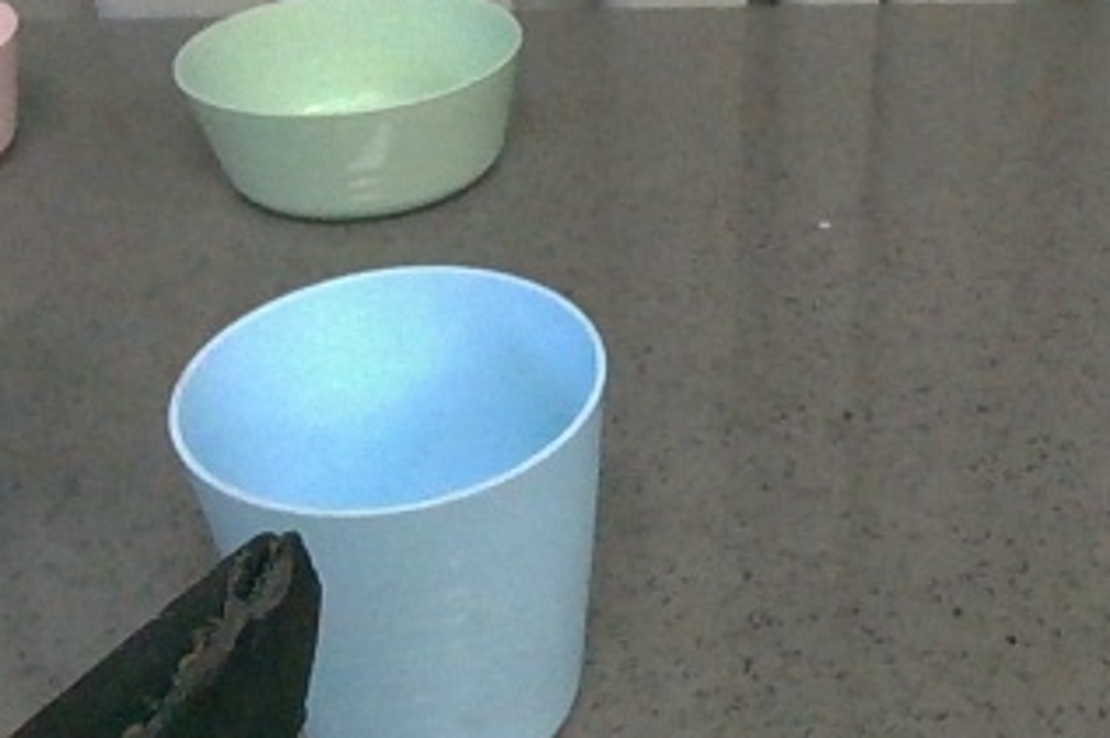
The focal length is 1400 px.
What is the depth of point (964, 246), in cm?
45.5
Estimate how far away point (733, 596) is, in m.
0.318
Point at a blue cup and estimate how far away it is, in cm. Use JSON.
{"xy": [400, 414], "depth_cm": 29.0}
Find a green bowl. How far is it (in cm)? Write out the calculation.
Position in the image: (411, 110)
Edges: (202, 120), (511, 85)
Size in the image = sqrt((511 - 202)^2 + (120 - 85)^2) = 311 px
Actual size ≈ 10.1 cm
Depth = focal length * actual size / size in the image = 1400 * 10.1 / 311 = 45.5 cm
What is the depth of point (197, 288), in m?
0.435
